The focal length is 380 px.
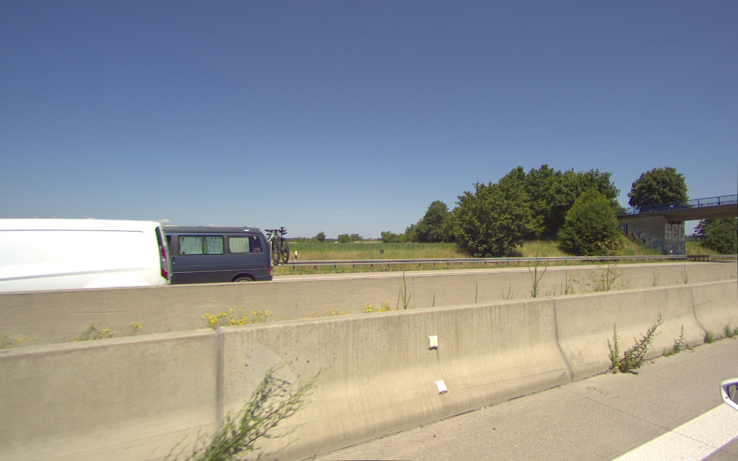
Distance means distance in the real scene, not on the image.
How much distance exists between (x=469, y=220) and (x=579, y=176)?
33.7 meters

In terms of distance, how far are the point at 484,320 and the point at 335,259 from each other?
919 centimetres

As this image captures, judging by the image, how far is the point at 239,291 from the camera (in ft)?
15.3

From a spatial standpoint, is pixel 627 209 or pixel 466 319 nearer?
pixel 466 319

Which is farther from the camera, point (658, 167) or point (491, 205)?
point (658, 167)

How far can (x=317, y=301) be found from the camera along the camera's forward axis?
5120 mm

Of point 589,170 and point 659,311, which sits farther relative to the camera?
point 589,170

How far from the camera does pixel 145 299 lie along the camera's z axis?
164 inches

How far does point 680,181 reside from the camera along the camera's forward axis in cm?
6140

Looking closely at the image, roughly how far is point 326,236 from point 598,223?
41.5 meters

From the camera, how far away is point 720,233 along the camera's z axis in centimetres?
6664

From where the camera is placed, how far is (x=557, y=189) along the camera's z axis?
64.1 metres

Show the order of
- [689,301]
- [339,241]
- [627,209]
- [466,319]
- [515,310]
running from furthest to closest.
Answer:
[627,209], [339,241], [689,301], [515,310], [466,319]

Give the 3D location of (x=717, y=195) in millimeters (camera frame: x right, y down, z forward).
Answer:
(41161, -4287, 45139)

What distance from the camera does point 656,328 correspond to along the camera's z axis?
512 centimetres

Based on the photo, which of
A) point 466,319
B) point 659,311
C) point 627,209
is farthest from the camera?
point 627,209

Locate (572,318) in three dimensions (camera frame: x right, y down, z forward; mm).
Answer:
(2336, 958, 4416)

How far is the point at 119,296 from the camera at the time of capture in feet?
13.2

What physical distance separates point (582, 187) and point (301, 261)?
204 ft

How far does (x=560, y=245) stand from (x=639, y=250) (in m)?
12.9

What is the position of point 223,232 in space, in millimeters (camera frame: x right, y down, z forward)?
(-2735, -21, 6963)

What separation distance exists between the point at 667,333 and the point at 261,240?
6672 mm

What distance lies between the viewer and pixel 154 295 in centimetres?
423
